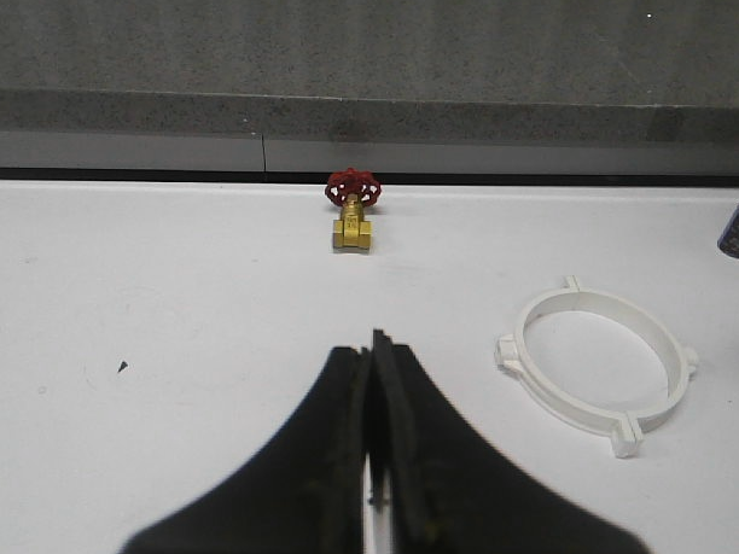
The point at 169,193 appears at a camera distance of five hundred seventy-five millimetres.
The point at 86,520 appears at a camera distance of three hundred forty-five millimetres.
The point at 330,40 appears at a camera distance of five hundred fifty-four millimetres.
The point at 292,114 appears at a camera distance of five hundred forty-three millimetres.
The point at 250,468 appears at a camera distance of seventy-seven millimetres.
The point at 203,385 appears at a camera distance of four hundred sixteen millimetres.
